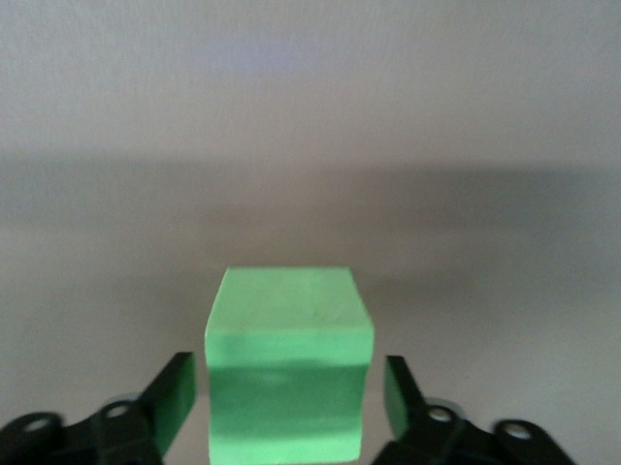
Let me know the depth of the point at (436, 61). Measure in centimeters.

~15.5 centimeters

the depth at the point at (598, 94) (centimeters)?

~16.4 centimeters

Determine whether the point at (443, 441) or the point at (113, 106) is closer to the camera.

the point at (443, 441)

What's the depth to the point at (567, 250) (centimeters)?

~19.1 centimeters

